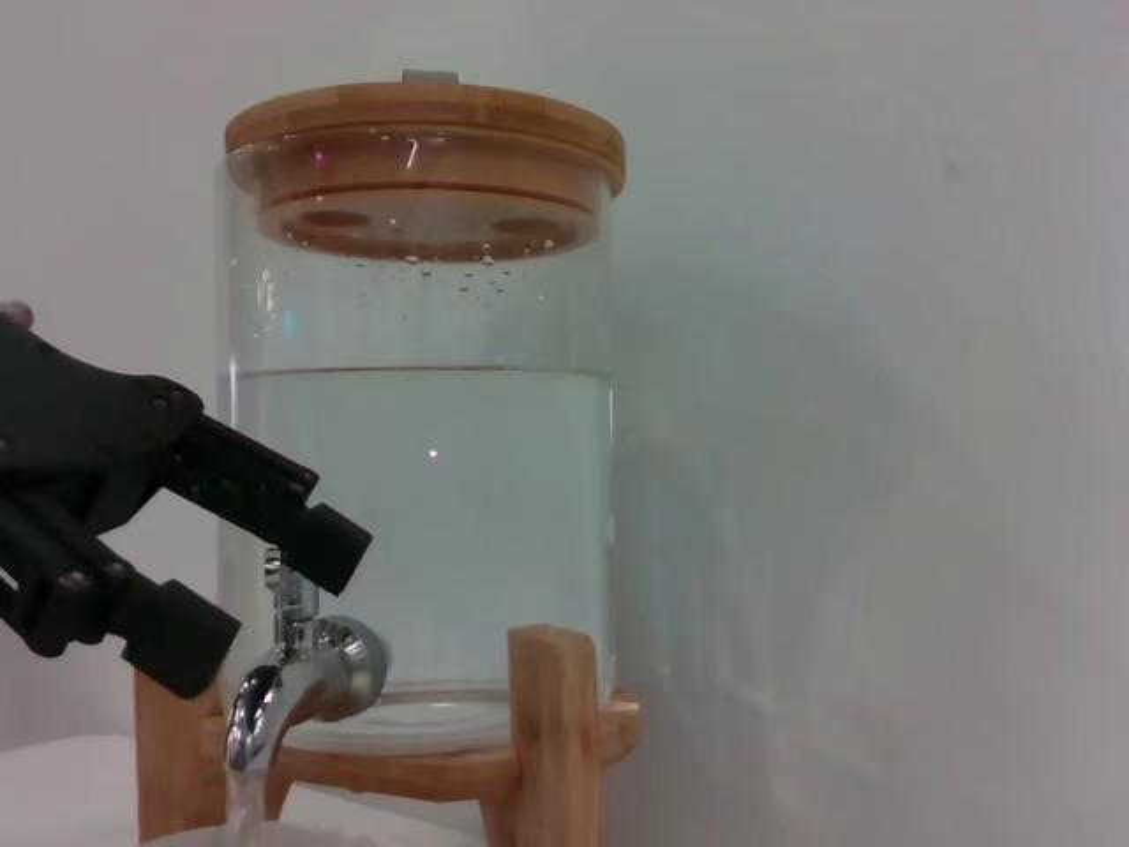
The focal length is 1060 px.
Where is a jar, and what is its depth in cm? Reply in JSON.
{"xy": [413, 228], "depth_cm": 36.2}
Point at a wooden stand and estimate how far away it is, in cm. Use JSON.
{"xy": [535, 786], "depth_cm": 34.5}
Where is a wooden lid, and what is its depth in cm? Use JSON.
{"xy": [366, 104], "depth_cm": 35.1}
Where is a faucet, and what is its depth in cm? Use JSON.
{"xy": [323, 671], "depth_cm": 33.2}
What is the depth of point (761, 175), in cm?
47.4
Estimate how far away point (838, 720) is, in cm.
45.8
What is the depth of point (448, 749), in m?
0.356
